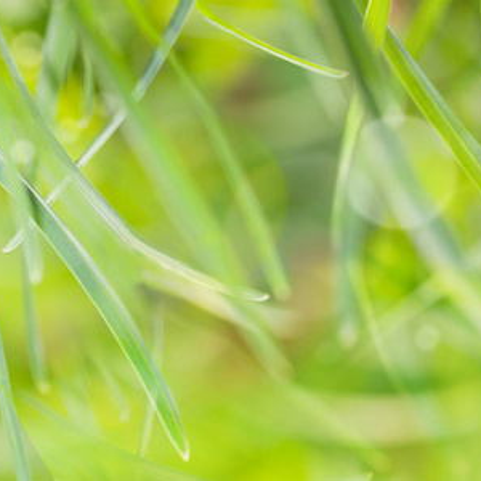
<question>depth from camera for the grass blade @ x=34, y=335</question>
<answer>The z-distance from the camera to the grass blade @ x=34, y=335 is 101 mm.</answer>
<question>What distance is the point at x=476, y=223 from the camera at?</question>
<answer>From the viewpoint of this photo, the point at x=476, y=223 is 156 mm away.</answer>
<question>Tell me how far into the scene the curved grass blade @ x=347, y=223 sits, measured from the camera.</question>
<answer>Measured from the camera, the curved grass blade @ x=347, y=223 is 119 mm away.</answer>
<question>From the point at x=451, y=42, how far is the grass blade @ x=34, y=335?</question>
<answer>The Euclidean distance from the point at x=451, y=42 to the grass blade @ x=34, y=335 measures 80 mm.</answer>
